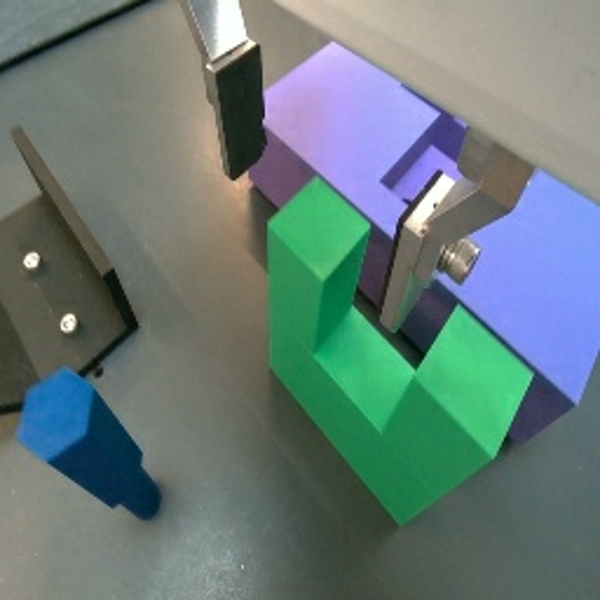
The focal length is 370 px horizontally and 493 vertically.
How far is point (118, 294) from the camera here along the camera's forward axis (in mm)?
209

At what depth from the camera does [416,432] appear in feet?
0.448

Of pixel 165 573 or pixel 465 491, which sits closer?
pixel 165 573

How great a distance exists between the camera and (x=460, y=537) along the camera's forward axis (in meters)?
0.193

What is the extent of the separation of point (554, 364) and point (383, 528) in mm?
106

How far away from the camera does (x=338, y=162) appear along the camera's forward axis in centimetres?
23.0

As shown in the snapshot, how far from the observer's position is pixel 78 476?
120 mm

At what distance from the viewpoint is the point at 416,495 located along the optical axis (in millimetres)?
161

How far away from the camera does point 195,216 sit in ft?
0.908

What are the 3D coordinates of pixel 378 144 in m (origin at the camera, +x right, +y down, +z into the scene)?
(0.056, -0.077, 0.240)

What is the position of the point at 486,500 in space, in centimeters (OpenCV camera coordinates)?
(10.7, 8.4, 20.1)

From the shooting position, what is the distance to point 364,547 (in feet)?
0.620

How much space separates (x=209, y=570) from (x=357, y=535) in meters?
0.076

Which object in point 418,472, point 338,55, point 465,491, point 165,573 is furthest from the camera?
point 338,55

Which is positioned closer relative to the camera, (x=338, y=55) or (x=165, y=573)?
(x=165, y=573)

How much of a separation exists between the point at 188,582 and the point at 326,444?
0.290ft

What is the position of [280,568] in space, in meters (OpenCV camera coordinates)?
(-0.007, 0.102, 0.183)

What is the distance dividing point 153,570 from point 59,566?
0.046 m

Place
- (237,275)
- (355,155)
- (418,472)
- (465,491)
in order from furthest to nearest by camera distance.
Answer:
(237,275)
(355,155)
(465,491)
(418,472)

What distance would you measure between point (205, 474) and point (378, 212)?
5.85 inches

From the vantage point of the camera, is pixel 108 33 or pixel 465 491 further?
pixel 108 33

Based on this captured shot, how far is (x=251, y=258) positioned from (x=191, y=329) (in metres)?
0.058

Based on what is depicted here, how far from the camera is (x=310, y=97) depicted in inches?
10.11
